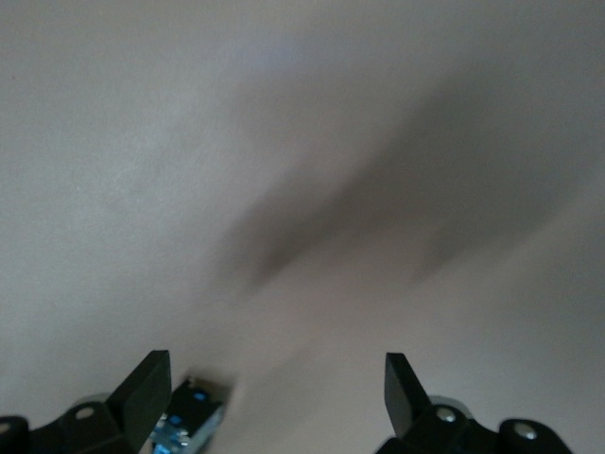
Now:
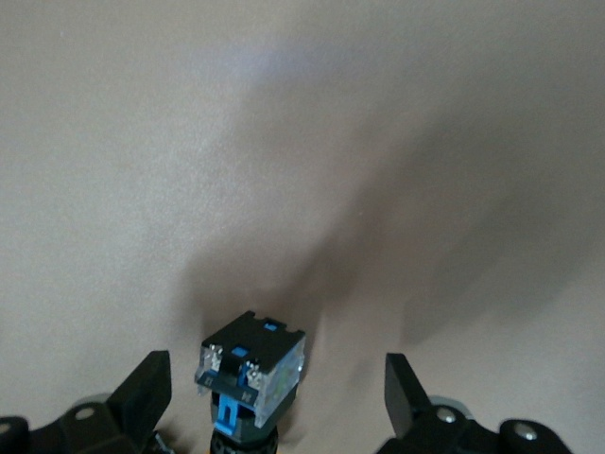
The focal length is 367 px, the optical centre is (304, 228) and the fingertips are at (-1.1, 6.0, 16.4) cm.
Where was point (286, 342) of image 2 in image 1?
[208, 412]
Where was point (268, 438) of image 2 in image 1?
out of view
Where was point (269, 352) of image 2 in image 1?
[196, 420]
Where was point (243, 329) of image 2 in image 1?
[180, 399]
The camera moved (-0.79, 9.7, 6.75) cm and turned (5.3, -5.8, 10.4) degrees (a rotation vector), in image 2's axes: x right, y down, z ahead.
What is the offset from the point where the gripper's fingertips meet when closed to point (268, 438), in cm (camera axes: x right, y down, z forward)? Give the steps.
In image 1: out of view, so can't triangulate
Depth ≈ 15.0 cm
Right of the camera = (x − centre x) × depth / focal length = (268 − 304) × 15.0 / 367 = -1.5 cm
Down from the camera = (y − centre y) × depth / focal length = (438 − 228) × 15.0 / 367 = 8.6 cm
Offset = (right, down, depth) − fingertips = (-1.5, 8.6, 15.0) − (-1.1, 6.0, 16.4) = (-0.4, 2.6, -1.4) cm
Would the fingertips close on that exact spot? no
